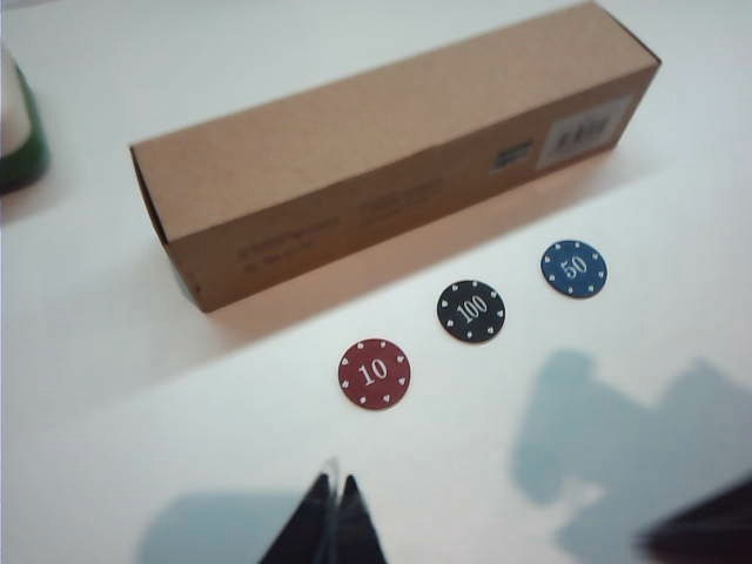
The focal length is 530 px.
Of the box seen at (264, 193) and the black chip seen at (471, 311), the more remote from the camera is the black chip.
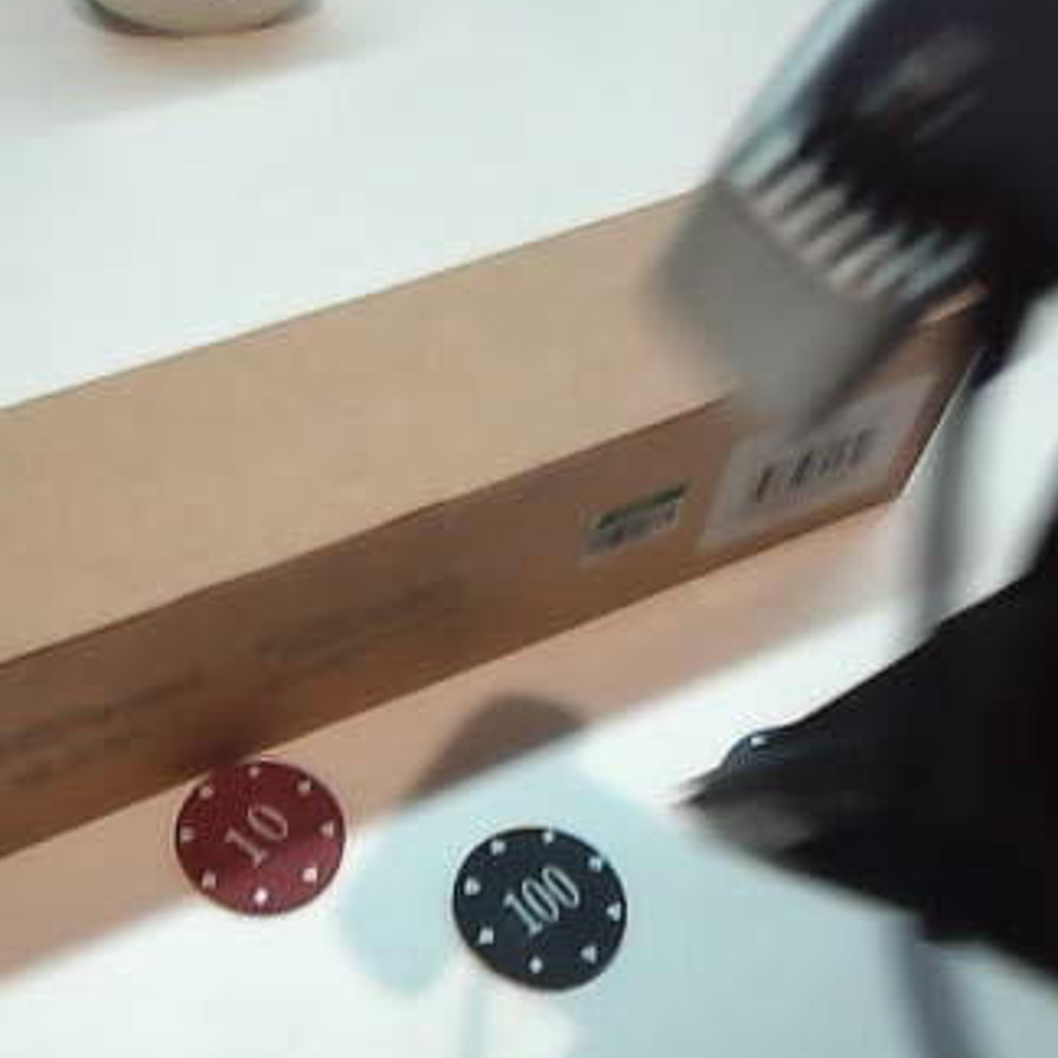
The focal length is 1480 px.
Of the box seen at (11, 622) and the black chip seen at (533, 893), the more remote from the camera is the black chip.
